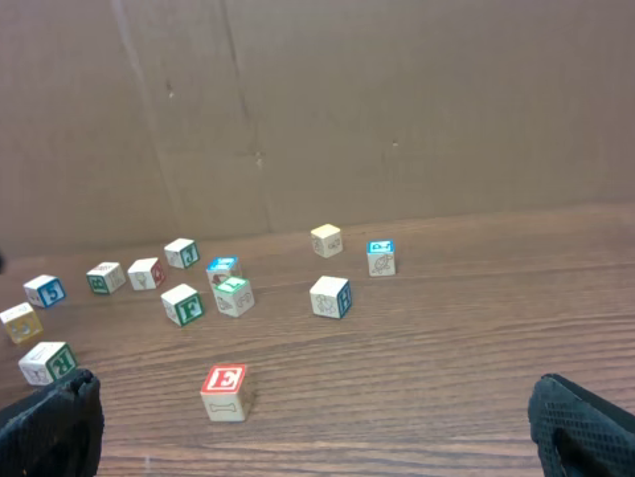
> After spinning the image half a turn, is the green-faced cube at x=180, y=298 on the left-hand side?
no
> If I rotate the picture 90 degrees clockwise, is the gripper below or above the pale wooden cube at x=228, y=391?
below
